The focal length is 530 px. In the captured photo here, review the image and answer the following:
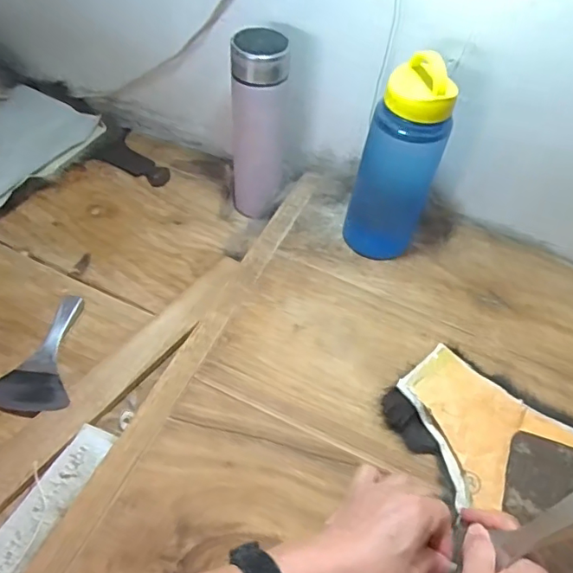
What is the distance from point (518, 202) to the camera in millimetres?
646

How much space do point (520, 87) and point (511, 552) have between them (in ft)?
1.430

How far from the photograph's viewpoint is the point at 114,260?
2.163 feet

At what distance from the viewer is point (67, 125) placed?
80.7cm

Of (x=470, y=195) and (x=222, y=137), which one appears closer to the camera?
(x=470, y=195)

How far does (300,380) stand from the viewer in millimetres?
524

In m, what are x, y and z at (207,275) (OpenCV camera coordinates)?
(-0.094, -0.013, 0.625)

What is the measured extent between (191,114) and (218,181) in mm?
108

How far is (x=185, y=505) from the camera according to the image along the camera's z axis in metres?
0.443

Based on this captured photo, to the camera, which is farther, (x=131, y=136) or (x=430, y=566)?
(x=131, y=136)

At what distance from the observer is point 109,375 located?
1.765 ft

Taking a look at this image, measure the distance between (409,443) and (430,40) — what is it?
39.4 cm

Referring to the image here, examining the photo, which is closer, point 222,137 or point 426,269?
point 426,269

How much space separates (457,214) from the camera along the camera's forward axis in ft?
2.223

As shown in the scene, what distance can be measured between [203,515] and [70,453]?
13.8 centimetres

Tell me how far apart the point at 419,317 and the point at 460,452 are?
159 millimetres

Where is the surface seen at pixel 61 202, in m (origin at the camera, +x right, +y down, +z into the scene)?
(-0.308, -0.114, 0.719)

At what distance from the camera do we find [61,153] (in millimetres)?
774

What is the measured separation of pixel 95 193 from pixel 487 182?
522 millimetres

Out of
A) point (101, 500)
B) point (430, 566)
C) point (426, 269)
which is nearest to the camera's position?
point (430, 566)

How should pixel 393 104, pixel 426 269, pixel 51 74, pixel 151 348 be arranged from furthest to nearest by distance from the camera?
pixel 51 74 > pixel 426 269 > pixel 151 348 > pixel 393 104

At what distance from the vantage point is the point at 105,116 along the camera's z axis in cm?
81.4

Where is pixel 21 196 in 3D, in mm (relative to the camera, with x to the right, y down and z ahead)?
(-360, -121, 714)
